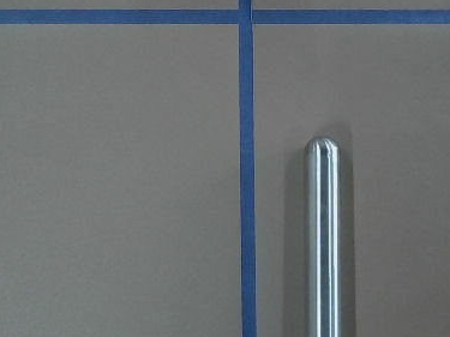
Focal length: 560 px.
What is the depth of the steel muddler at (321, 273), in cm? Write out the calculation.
True size ≈ 2.1 cm
Endpoints: (307, 273), (339, 273)
Size in the image = 339 − 307 = 32 px
Distance from the camera = focal length × true size ÷ size in the image = 560 × 2.1 ÷ 32 = 36.8 cm
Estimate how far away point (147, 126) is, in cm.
38.1
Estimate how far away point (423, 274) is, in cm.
39.2
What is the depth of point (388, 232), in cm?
39.1
